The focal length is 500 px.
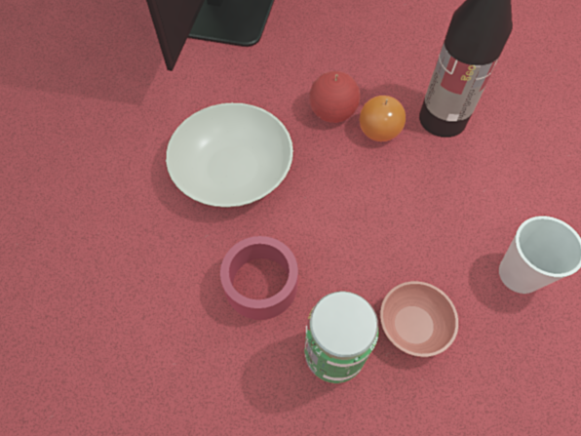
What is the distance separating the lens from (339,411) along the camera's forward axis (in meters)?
0.585

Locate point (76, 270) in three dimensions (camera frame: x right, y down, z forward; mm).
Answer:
(-291, 72, 673)

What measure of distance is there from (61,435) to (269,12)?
2.450 ft

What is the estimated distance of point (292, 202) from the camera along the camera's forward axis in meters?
0.723

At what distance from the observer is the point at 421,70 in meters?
0.845

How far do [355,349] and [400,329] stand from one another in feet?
0.513

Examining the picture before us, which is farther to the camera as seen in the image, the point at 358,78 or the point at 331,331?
the point at 358,78

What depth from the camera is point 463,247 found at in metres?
0.687

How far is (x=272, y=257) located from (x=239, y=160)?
173mm

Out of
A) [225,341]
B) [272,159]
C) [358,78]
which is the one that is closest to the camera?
[225,341]

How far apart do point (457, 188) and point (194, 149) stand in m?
0.397

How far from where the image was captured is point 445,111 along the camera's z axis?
72.9cm

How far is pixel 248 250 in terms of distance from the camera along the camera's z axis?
64.7 centimetres

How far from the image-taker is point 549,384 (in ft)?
1.965

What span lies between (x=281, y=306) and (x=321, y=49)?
1.583 ft

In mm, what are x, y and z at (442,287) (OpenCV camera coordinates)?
(201, 92, 659)

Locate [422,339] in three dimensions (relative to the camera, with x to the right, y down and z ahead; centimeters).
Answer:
(16.6, 15.3, 62.2)

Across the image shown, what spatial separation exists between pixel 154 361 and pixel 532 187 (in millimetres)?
583

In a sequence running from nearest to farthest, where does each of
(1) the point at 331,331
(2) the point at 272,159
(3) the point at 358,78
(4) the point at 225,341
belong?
(1) the point at 331,331 < (4) the point at 225,341 < (2) the point at 272,159 < (3) the point at 358,78

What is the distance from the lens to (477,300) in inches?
25.59

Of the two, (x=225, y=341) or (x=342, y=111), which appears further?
(x=342, y=111)

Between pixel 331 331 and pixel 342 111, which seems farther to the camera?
pixel 342 111

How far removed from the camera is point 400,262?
0.676 m
